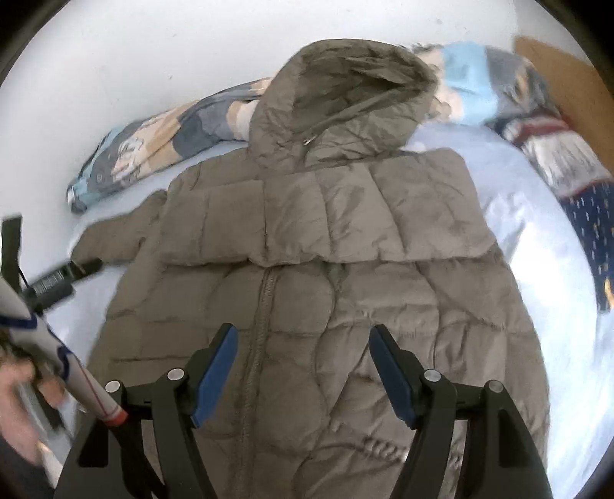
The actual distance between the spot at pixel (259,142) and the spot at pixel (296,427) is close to 0.381 meters.
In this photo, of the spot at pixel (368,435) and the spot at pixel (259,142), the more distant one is the spot at pixel (259,142).
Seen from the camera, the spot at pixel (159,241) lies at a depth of 0.253 meters.
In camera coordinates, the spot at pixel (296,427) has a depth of 0.130 meters.
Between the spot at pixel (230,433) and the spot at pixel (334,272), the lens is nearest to the spot at pixel (230,433).
